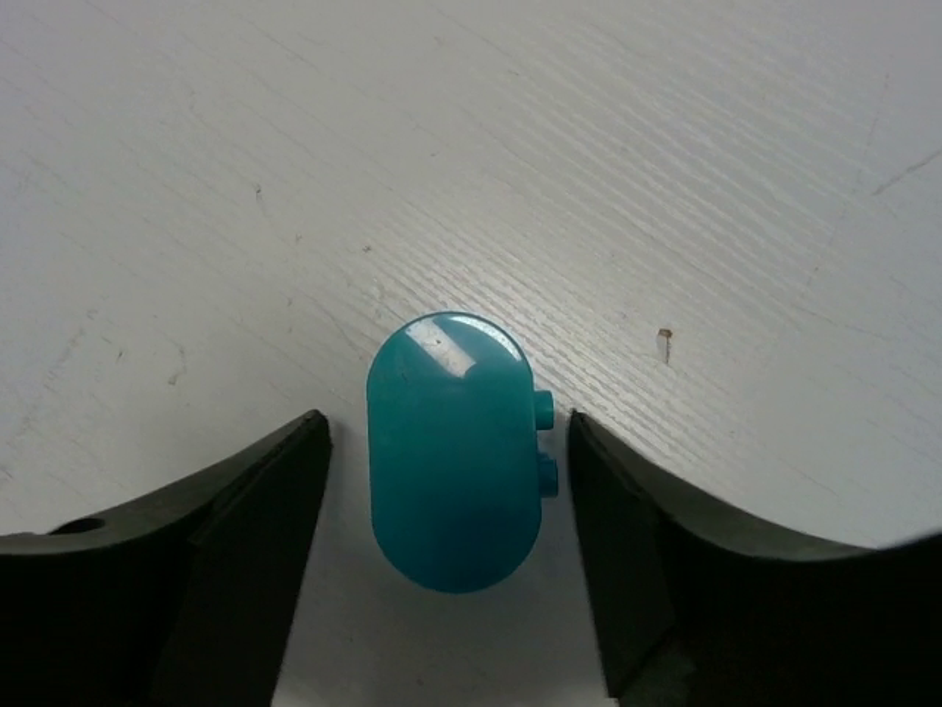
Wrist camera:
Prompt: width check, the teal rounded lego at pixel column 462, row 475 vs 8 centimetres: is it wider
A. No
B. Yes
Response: A

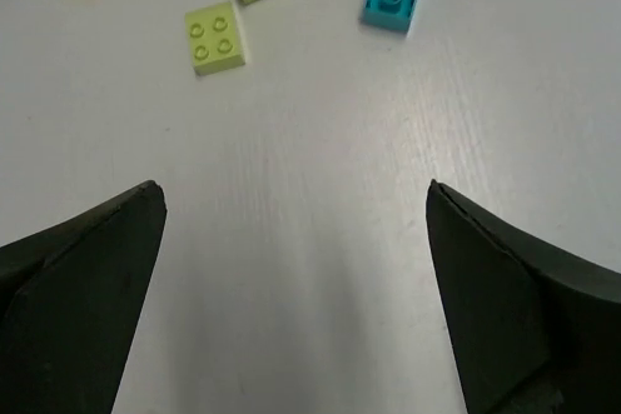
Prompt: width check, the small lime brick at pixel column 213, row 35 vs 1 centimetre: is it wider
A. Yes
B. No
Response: A

